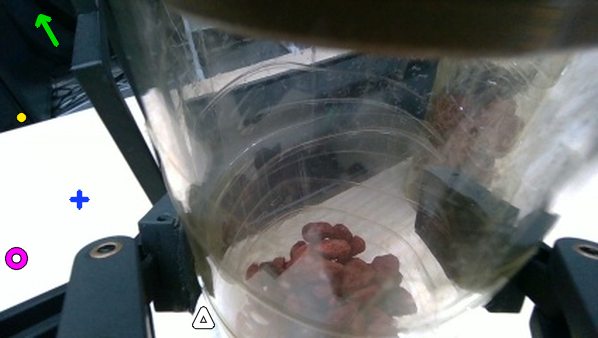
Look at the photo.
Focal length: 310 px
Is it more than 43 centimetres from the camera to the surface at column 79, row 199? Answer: No.
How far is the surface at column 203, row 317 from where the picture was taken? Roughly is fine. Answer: 17 centimetres or so.
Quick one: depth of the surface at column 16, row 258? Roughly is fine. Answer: Approximately 21 centimetres.
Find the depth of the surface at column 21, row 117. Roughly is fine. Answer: Estimated at 130 centimetres.
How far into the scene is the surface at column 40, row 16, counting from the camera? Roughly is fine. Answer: About 168 centimetres.
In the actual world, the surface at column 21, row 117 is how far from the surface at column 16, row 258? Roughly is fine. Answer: 150 centimetres or so.
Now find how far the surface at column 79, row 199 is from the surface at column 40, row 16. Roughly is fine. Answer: It's about 209 centimetres.
